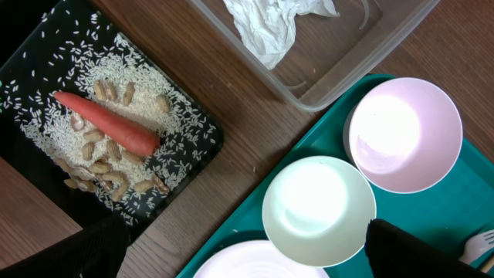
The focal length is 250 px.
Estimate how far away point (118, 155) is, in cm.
29.4
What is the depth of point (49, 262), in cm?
6.0
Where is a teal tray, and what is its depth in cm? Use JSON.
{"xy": [443, 213], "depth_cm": 30.8}
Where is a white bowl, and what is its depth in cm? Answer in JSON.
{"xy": [319, 200], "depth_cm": 29.6}
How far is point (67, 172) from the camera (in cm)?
29.8
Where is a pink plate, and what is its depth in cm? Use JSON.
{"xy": [251, 259], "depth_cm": 30.6}
